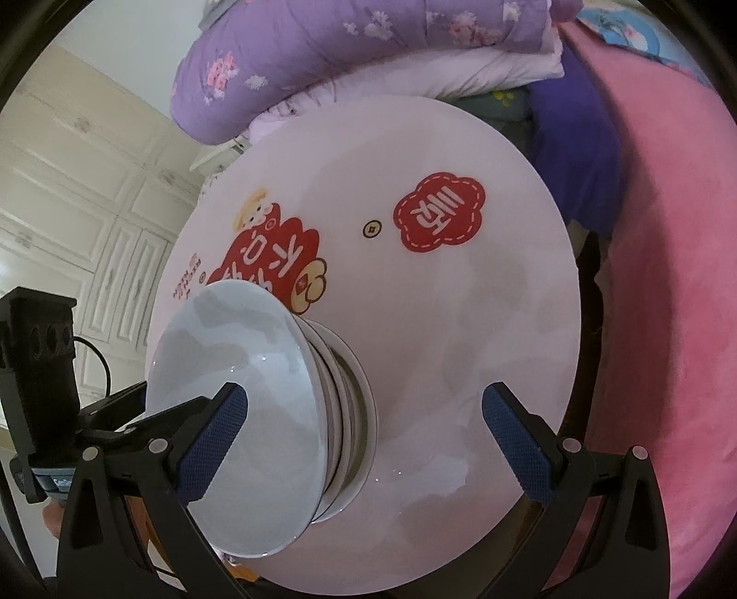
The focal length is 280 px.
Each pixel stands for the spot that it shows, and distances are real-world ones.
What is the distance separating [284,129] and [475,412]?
44.4 cm

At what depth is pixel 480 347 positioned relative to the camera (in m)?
0.160

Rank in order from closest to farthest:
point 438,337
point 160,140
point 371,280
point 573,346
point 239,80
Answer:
point 573,346, point 438,337, point 371,280, point 239,80, point 160,140

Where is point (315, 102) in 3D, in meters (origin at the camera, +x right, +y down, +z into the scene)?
(-0.116, -0.476, 0.548)

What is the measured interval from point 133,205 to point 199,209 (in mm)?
1529

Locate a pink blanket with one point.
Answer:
(667, 276)

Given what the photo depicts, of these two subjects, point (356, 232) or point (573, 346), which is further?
point (356, 232)

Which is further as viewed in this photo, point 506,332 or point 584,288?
point 584,288

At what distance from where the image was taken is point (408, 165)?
0.230m

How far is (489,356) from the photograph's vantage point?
0.155 metres

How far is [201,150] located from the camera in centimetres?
137.9

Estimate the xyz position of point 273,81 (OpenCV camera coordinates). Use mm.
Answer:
(-184, -451, 429)

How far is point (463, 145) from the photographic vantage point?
207mm

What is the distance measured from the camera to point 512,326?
153 millimetres

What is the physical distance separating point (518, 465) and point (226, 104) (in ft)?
2.492

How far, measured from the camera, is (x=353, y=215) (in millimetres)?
242

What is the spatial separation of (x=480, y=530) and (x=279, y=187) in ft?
1.262

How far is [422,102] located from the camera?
0.249m
